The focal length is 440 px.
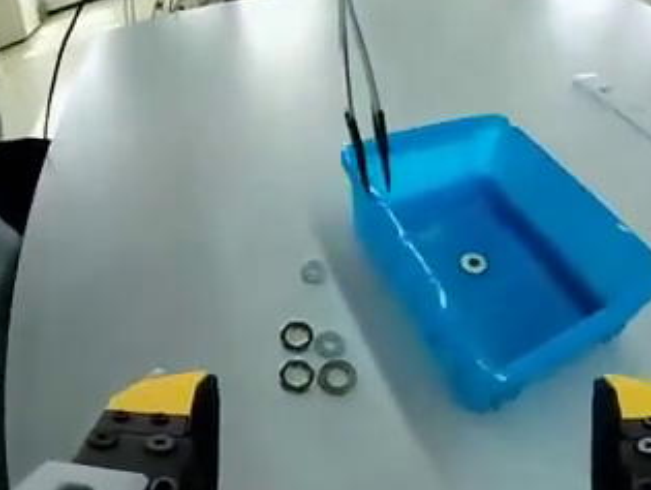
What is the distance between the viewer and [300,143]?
0.35m

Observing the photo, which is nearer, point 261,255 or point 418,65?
point 261,255

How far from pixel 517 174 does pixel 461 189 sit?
0.04 m

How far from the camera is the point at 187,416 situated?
129mm

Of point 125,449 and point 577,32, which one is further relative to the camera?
point 577,32

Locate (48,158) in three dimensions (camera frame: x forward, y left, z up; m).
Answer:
(0.363, 0.278, 0.072)

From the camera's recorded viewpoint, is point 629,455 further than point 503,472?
No

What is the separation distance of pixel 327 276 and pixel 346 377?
6.6 centimetres

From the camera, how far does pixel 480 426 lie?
0.19m

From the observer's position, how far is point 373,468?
0.18m

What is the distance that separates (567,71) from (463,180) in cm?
28.1

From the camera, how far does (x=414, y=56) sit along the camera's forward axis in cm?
46.2

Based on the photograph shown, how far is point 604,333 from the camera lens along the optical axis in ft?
0.53

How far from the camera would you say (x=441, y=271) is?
0.25 m

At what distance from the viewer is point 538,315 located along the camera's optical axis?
0.22 meters

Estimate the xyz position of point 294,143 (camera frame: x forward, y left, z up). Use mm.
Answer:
(352, 27, 82)

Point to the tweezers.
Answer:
[383,156]
